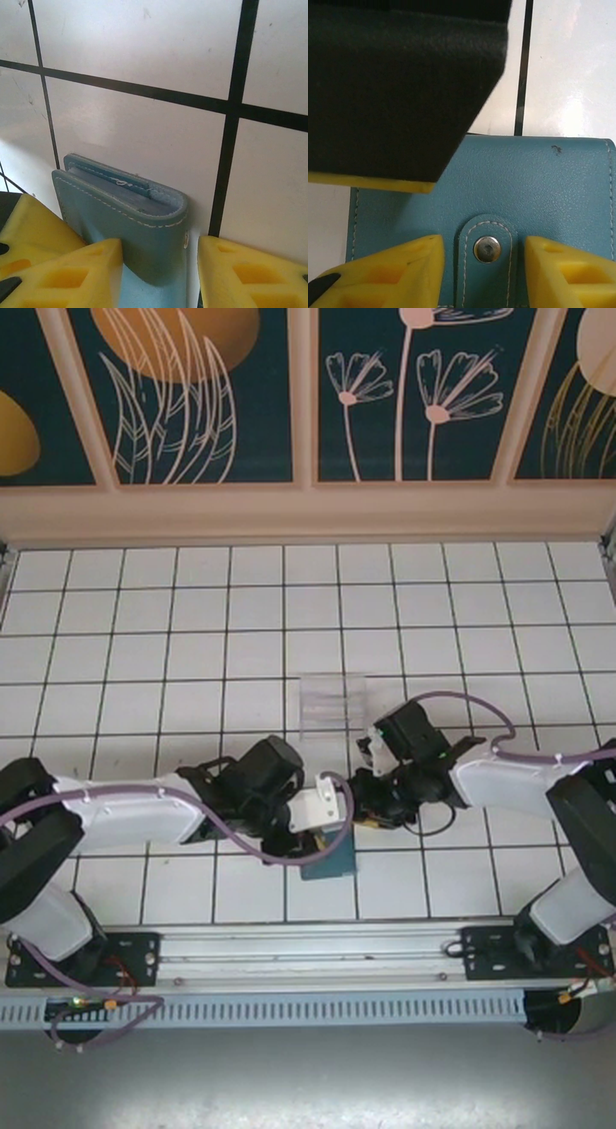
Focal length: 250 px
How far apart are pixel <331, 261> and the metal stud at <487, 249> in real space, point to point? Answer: ~69 mm
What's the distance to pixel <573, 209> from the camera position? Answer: ~95 mm
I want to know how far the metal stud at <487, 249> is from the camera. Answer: ~92 mm
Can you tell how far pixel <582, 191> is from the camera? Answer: ~96 mm
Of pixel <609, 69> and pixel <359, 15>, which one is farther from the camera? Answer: pixel <609, 69>
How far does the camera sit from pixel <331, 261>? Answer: ~112 mm
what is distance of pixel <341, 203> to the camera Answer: ~117 mm
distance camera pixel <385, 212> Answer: ~99 mm
